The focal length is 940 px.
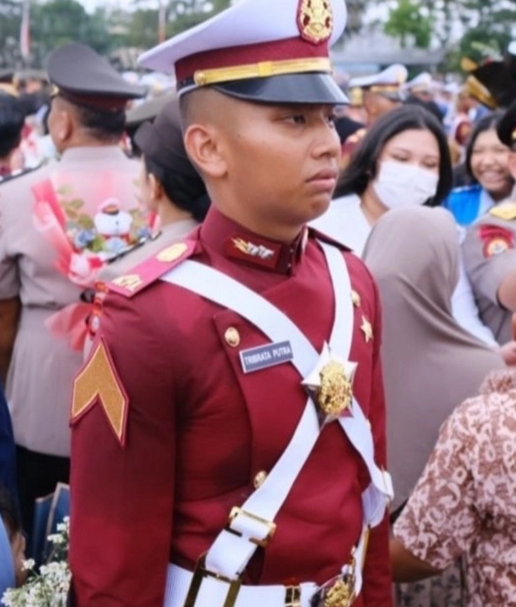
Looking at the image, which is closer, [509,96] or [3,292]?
[3,292]

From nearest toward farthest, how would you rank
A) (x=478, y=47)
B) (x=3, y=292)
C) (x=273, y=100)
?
1. (x=273, y=100)
2. (x=3, y=292)
3. (x=478, y=47)

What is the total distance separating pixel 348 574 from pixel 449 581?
1055mm

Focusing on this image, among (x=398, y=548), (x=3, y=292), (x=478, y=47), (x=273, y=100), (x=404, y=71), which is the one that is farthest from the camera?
(x=478, y=47)

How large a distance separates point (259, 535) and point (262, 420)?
195 millimetres

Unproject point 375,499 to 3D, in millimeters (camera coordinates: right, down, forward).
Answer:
(228, 382, 1849)

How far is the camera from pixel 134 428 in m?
1.57

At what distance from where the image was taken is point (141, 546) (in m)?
1.60

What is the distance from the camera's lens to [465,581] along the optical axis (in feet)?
8.88

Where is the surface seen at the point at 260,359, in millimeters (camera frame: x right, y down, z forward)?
(4, 95, 1618)

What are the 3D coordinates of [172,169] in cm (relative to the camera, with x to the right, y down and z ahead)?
(-24, -37, 261)

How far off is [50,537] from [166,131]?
1.19 metres

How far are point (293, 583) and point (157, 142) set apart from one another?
1389mm

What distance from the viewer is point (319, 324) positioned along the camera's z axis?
1.75m

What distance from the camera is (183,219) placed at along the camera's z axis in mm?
2667

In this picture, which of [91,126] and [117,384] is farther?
[91,126]

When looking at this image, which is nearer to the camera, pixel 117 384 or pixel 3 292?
pixel 117 384

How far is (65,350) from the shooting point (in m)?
3.24

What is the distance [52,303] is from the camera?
326 cm

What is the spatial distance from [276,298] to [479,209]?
3.41 m

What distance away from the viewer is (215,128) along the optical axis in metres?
1.64

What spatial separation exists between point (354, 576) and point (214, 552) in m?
0.32

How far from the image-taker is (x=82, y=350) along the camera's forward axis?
3161 mm
